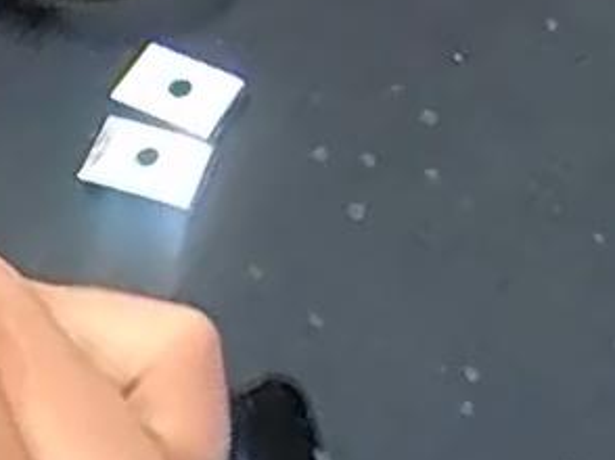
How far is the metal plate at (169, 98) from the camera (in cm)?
33.0
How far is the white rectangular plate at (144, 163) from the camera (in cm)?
31.8
